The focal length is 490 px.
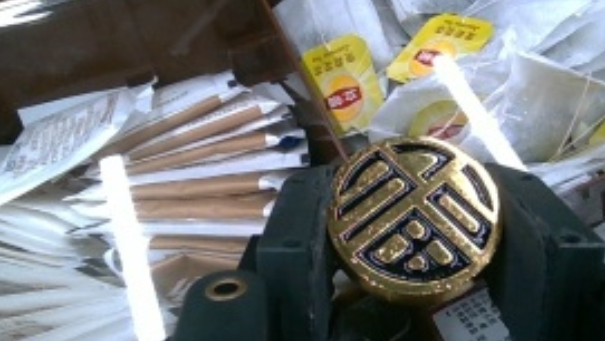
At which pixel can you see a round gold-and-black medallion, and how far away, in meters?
(414, 217), 0.084 meters

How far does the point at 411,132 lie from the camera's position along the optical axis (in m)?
0.140

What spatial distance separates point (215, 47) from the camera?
197mm

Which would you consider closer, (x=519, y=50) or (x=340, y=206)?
(x=340, y=206)

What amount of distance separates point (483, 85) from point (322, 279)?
8.8 centimetres

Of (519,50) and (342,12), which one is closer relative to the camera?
(519,50)

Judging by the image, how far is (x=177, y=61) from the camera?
19.7 cm

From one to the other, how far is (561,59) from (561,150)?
3.1 cm

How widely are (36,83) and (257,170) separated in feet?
0.310

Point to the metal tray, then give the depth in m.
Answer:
(27, 25), 0.167 m

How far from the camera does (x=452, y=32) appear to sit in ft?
0.508

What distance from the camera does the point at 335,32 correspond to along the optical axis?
0.558 feet

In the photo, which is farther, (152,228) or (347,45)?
(347,45)

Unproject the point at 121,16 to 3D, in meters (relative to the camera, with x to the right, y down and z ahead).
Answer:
(-0.062, -0.053, 0.177)

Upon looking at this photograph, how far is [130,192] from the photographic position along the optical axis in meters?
0.141

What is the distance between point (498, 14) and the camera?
0.497 feet

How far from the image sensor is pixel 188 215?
13.3cm

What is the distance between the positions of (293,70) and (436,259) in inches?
4.62

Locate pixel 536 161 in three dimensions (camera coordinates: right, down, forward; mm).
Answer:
(70, -3, 137)
